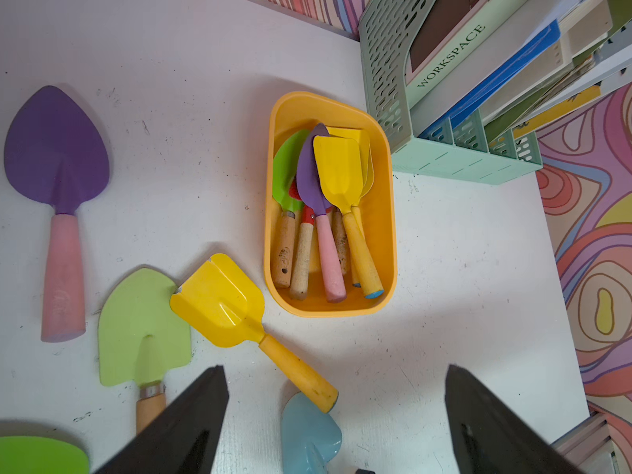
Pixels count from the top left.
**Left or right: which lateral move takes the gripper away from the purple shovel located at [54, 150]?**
right

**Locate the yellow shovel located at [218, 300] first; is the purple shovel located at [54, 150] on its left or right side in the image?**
left

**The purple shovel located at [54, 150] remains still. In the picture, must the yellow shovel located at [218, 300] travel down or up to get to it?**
up

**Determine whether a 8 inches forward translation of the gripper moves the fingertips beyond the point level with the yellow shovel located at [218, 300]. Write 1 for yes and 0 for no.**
1

